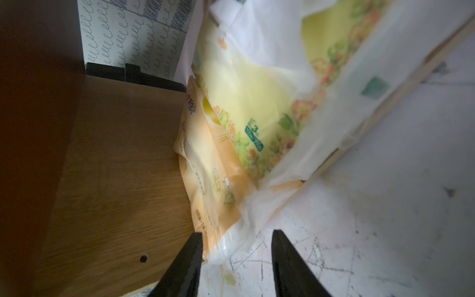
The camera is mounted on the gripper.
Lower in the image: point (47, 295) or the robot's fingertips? Point (47, 295) is lower in the image.
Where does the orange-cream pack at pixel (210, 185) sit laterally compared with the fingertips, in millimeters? I'd say 19 mm left.
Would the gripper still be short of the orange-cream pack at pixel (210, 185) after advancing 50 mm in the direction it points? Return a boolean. False
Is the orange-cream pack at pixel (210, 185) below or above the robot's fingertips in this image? In the image, the orange-cream pack at pixel (210, 185) is above the robot's fingertips.
